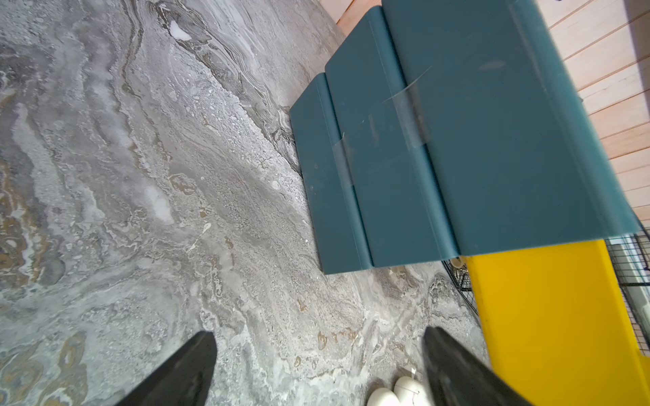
which farther the chest near (439, 148) or the point at (250, 225) = point at (250, 225)
which nearer the point at (145, 290) or the point at (585, 18) = point at (145, 290)
the point at (318, 203) vs the point at (90, 219) nearer = point at (90, 219)
distance the point at (250, 225) to the chest near (439, 148) (cm) = 17.6
the point at (553, 168) vs the point at (85, 134) closest = point at (553, 168)
direct distance the point at (85, 134)–the point at (553, 168) (cm) = 29.8
